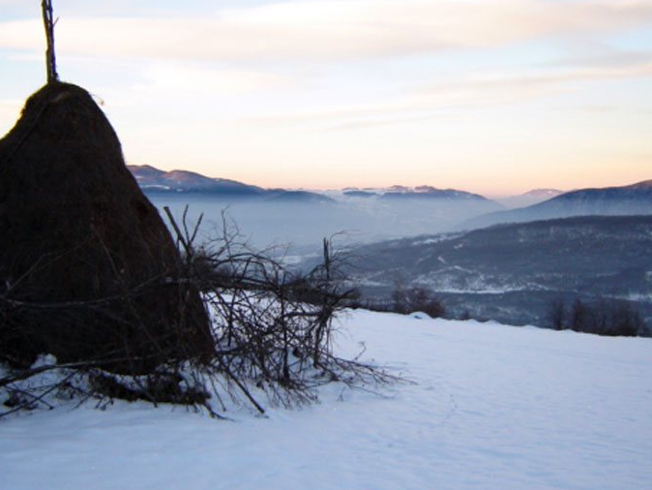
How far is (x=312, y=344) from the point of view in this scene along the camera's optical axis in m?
7.87

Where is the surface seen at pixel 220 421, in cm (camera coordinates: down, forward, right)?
(175, 592, -105)

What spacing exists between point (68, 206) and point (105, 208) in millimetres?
411

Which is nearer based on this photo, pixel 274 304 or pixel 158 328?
pixel 158 328

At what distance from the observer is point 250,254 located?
698 centimetres

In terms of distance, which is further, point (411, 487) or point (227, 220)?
point (227, 220)

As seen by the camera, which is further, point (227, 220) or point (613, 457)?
point (227, 220)

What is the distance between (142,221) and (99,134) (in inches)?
47.0

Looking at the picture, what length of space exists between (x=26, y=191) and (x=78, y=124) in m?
1.07

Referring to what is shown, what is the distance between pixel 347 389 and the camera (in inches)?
327

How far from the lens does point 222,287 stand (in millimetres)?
6664

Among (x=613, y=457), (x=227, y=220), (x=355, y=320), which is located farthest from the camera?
(x=355, y=320)

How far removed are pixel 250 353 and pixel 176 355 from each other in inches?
35.3

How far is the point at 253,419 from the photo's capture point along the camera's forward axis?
6229mm

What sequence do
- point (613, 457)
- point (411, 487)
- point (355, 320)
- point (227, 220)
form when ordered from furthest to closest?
1. point (355, 320)
2. point (227, 220)
3. point (613, 457)
4. point (411, 487)

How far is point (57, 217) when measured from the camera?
628 centimetres

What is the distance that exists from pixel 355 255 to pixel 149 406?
3515mm

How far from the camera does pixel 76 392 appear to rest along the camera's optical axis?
224 inches

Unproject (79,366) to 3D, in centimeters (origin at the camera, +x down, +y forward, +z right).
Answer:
(116, 559, -234)

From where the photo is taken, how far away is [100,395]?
578 centimetres

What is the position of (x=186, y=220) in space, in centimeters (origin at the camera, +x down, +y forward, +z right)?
(-29, 704, -165)

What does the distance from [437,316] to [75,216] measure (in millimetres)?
27577

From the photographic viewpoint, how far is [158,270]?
6465 mm
